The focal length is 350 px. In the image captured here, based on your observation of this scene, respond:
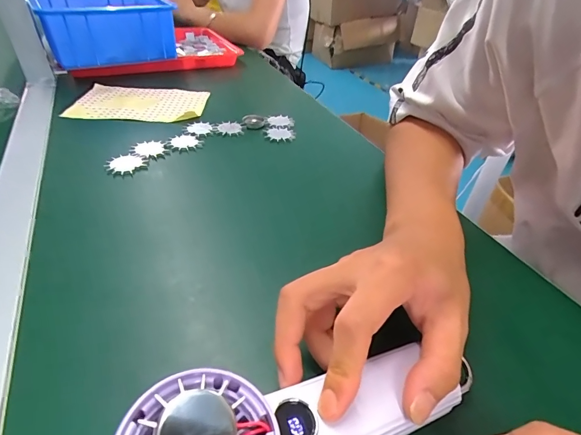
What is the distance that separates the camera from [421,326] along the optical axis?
21.0cm

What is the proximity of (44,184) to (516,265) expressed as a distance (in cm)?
46.2

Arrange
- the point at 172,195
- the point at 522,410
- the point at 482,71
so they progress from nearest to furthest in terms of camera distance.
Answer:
the point at 522,410
the point at 482,71
the point at 172,195

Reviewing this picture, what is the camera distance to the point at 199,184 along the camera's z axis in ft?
1.53

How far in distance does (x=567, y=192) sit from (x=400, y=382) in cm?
21.4

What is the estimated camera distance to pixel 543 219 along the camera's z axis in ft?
1.13

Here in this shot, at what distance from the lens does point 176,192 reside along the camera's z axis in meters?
0.44

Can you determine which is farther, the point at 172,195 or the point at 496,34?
the point at 172,195

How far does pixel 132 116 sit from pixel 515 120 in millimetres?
460

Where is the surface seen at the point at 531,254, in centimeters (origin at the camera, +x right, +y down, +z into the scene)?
(24.8, 3.8, 36.1)

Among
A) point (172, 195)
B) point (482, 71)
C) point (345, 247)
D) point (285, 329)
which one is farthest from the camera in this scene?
point (345, 247)

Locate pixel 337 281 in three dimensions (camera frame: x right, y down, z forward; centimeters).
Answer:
(2.8, 3.8, 20.5)

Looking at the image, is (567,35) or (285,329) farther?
(567,35)

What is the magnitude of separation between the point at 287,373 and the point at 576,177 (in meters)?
0.25

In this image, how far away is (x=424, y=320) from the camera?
209mm

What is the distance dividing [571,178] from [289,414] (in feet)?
0.87

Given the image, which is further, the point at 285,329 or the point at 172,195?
the point at 172,195

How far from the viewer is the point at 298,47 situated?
3.613 ft

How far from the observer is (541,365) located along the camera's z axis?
261 mm

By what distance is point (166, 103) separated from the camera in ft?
1.78

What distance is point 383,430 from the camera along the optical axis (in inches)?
6.87

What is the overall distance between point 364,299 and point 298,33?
108.8cm

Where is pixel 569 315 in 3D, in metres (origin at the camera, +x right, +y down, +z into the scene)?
(0.221, 0.078, 0.277)
